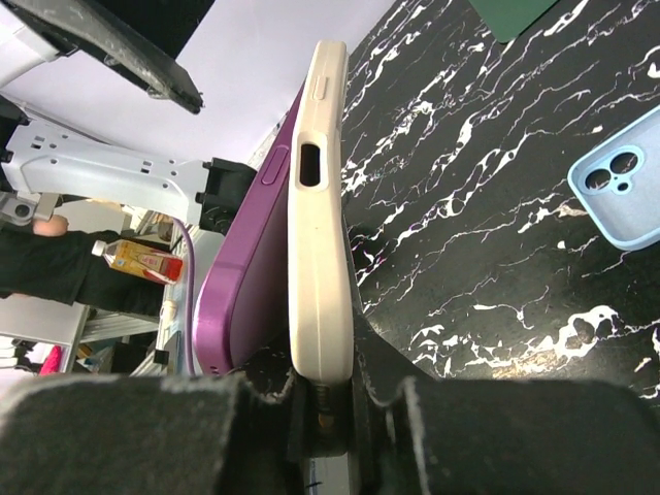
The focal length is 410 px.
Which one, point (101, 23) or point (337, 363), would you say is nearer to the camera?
point (337, 363)

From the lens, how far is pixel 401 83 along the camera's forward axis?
0.504 meters

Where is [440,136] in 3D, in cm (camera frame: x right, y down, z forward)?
(11.1, -12.0, 41.8)

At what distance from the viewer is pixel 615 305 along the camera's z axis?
24.7 cm

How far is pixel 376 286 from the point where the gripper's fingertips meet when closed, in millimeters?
274

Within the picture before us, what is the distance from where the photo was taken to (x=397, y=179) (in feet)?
1.473

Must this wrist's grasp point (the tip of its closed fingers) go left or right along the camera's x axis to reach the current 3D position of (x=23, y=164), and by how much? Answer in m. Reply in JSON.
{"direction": "left", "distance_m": 0.306}

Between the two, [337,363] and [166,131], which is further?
[166,131]

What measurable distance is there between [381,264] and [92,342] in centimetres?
301.0

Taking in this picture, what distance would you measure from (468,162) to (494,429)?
378mm

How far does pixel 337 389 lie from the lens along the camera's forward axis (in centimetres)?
8.1

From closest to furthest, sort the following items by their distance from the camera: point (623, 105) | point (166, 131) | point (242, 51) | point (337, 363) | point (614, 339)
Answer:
point (337, 363) < point (614, 339) < point (623, 105) < point (242, 51) < point (166, 131)

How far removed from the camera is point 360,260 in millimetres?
454

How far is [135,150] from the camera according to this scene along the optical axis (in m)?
0.787

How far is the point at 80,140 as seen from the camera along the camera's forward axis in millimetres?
426

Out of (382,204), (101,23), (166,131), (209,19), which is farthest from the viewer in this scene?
(166,131)

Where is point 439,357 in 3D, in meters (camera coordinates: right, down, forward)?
(0.087, 0.087, 0.333)

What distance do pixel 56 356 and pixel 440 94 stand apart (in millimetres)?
2828

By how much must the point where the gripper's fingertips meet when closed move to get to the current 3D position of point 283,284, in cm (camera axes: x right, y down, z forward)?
(-1.1, -1.1, -4.7)

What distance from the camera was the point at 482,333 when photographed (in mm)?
310

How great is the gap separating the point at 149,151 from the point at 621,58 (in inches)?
30.13

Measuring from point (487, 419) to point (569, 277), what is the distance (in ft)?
0.933

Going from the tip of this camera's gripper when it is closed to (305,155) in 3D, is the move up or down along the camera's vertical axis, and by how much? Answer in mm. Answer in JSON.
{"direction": "up", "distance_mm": 45}

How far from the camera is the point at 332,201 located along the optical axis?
0.093 m

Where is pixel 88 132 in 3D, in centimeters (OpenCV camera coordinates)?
(-45.6, -22.2, 74.2)
